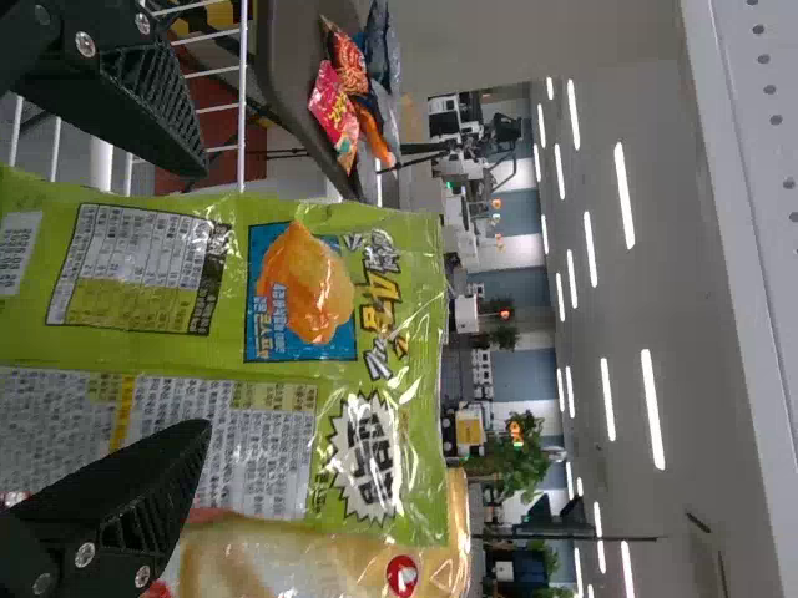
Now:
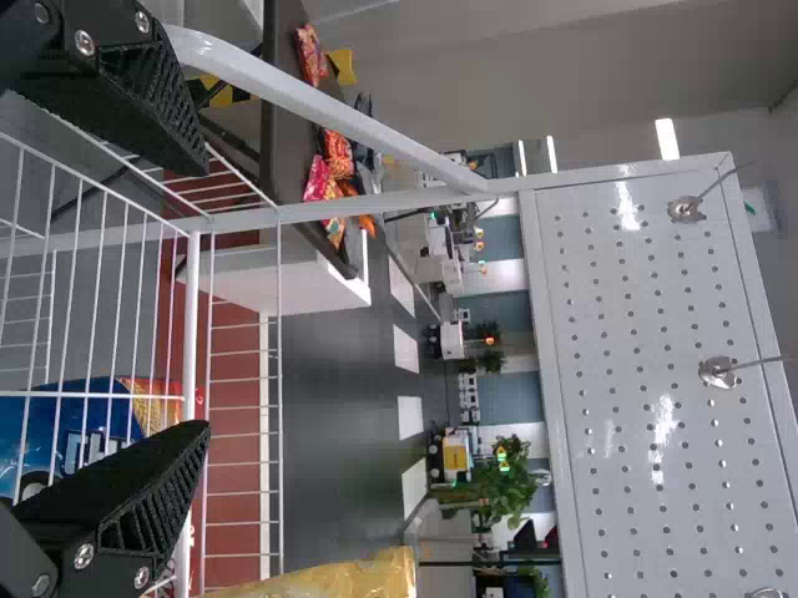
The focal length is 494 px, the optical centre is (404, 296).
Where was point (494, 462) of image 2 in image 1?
[507, 438]
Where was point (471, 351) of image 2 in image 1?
[485, 327]
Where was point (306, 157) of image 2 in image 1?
[312, 61]
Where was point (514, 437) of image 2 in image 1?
[528, 413]
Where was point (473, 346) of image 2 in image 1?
[486, 322]
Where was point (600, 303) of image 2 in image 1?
out of view
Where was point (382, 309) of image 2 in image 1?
hidden
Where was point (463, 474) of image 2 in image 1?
[476, 448]
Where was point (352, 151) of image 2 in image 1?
[366, 64]
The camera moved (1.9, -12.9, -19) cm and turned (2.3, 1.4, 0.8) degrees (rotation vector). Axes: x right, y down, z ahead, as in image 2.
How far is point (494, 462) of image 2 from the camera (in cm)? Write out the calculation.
In image 1: (507, 438)
Lens distortion: small
With the camera's turn undone = (507, 438) rotated by (-2.3, -1.4, -0.8) degrees = (498, 458)
Shift in x = 498 − 494 = 4 px, too small to triangulate
Depth ≈ 771.9 cm
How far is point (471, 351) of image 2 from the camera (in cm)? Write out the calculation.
In image 1: (485, 327)
Lens distortion: small
With the camera's turn undone = (485, 327) rotated by (-2.3, -1.4, -0.8) degrees = (473, 346)
Shift in y = 346 − 351 = -5 px, too small to triangulate
Depth ≈ 822.8 cm
